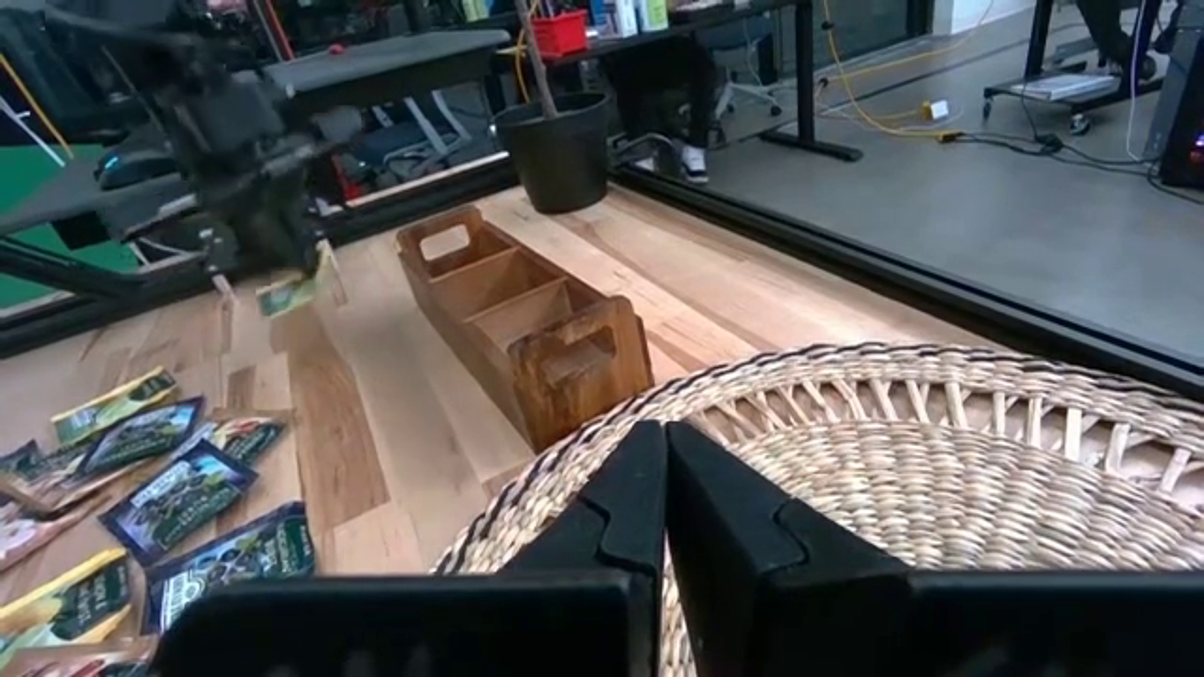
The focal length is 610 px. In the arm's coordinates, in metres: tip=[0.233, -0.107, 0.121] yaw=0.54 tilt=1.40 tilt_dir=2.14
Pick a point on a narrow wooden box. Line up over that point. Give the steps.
Narrow wooden box: pixel (546, 337)
Where the gripper would land: below the image
Error right in the image ≈ -0.062 m
Error up in the image ≈ 0.186 m
Image right, in the arm's axes = (cos(yaw), sin(yaw)) = (cos(0.54), sin(0.54)) = (0.858, 0.514)
Image up, in the arm's axes = (-sin(yaw), cos(yaw)) = (-0.514, 0.858)
Move = error right · image right + error up · image up = -0.062 · (0.858, 0.514) + 0.186 · (-0.514, 0.858) = (-0.149, 0.128) m
New position = tip + move = (0.233, -0.107) + (-0.149, 0.128) = (0.084, 0.021) m
Length of the move = √((-0.149)² + 0.128²) = 0.196 m
Lined up already (within 0.02 m)? 0.196 ≥ 0.02, so no
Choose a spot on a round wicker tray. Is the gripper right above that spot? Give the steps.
Round wicker tray: pixel (992, 459)
Where the gripper would land: below the image
Error right in the image ≈ 0.127 m
Error up in the image ≈ 0.113 m
Image right, in the arm's axes = (cos(yaw), sin(yaw)) = (cos(0.54), sin(0.54)) = (0.858, 0.514)
Image up, in the arm's axes = (-sin(yaw), cos(yaw)) = (-0.514, 0.858)
Move = error right · image right + error up · image up = 0.127 · (0.858, 0.514) + 0.113 · (-0.514, 0.858) = (0.051, 0.162) m
New position = tip + move = (0.233, -0.107) + (0.051, 0.162) = (0.284, 0.055) m
Length of the move = √(0.051² + 0.162²) = 0.170 m
Lined up (within 0.02 m)? 0.170 ≥ 0.02, so no
